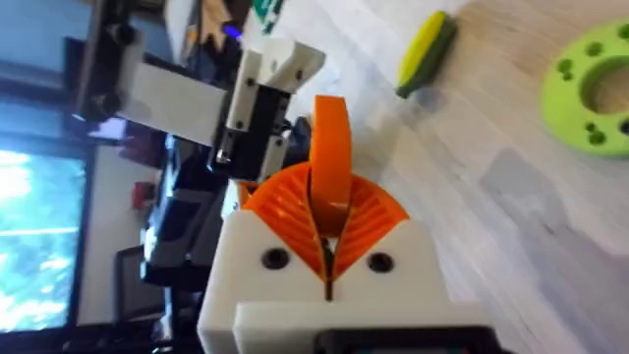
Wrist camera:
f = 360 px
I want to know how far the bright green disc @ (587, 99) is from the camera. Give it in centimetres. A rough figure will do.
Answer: Estimated at 25 centimetres.
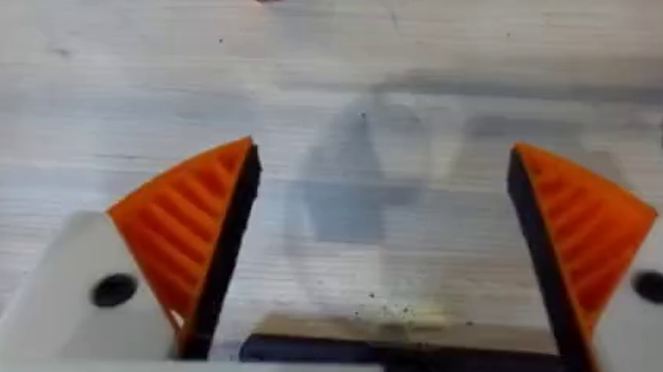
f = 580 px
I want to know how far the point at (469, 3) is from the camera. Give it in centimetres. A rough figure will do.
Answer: Estimated at 33 centimetres.
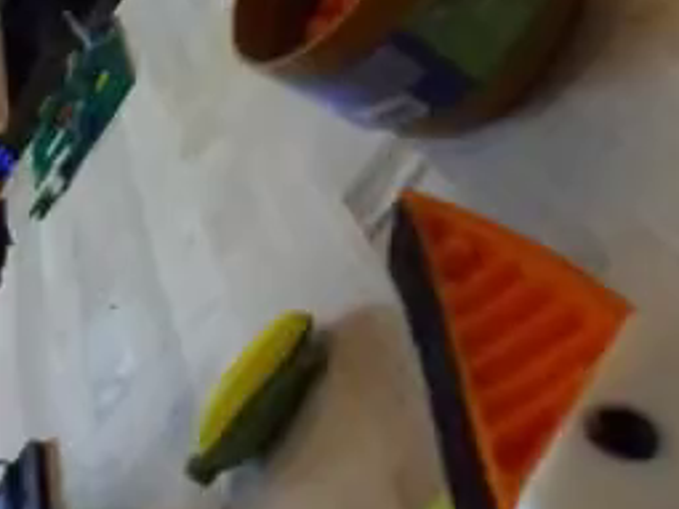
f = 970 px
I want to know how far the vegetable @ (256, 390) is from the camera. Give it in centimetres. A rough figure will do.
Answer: Estimated at 46 centimetres.
